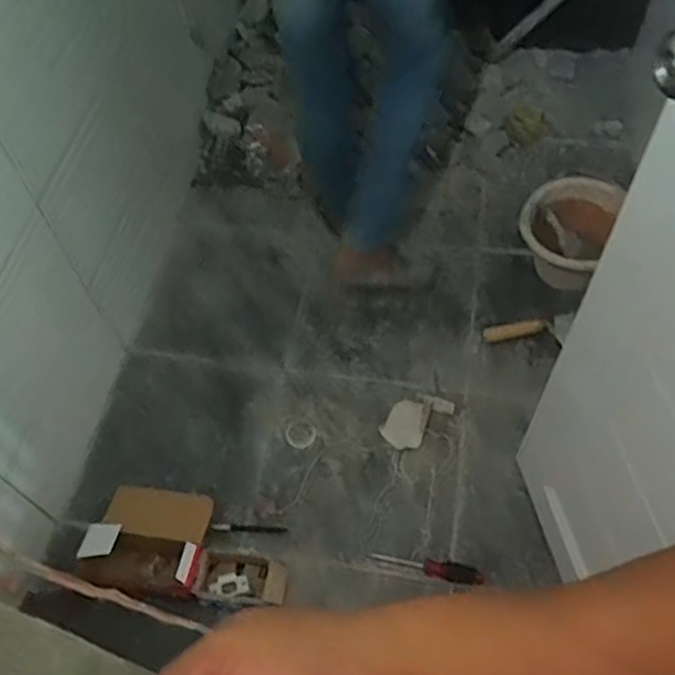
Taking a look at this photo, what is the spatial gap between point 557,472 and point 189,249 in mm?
994

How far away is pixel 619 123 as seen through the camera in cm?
178.6

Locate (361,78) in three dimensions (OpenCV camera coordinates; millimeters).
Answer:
(55, -585, 1568)

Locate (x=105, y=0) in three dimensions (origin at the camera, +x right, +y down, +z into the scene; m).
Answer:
(-0.428, -0.621, 1.277)

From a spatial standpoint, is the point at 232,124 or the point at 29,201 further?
the point at 232,124

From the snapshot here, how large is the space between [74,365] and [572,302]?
1220 mm

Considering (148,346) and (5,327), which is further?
(148,346)

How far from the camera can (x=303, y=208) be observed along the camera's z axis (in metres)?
1.684

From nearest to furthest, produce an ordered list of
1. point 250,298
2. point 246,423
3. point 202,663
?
point 202,663, point 246,423, point 250,298

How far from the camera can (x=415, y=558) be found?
1.278 meters

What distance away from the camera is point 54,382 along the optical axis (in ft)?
4.368

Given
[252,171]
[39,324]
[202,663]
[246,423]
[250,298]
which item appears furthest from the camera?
[252,171]

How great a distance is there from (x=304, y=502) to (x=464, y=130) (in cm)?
109.0

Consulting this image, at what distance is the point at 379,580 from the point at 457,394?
43.0cm

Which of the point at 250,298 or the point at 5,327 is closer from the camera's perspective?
the point at 5,327

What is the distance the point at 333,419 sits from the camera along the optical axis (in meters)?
1.469

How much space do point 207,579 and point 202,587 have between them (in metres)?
0.020

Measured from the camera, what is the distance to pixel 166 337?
1.551m

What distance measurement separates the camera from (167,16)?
1.503 m

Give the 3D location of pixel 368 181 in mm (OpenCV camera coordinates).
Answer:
(73, -374, 1666)

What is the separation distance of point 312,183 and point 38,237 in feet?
2.151

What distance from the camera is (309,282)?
1669mm

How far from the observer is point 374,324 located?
1571 millimetres
